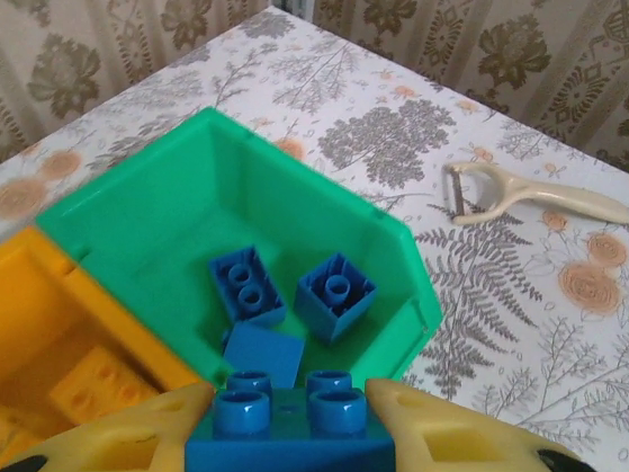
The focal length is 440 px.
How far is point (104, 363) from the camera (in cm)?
21.0
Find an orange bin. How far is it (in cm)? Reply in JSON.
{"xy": [7, 330], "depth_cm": 22.3}
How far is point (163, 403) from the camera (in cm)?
8.2
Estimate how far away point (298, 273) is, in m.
0.289
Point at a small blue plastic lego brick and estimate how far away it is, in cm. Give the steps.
Pixel: (335, 293)
Endpoints: (305, 322), (358, 270)
Size in the image = sqrt((358 - 305)**2 + (322 - 270)**2) = 74 px
Actual size ~ 4.4 cm
Distance from the camera = focal length * actual size / size in the image = 440 * 4.4 / 74 = 26.2 cm
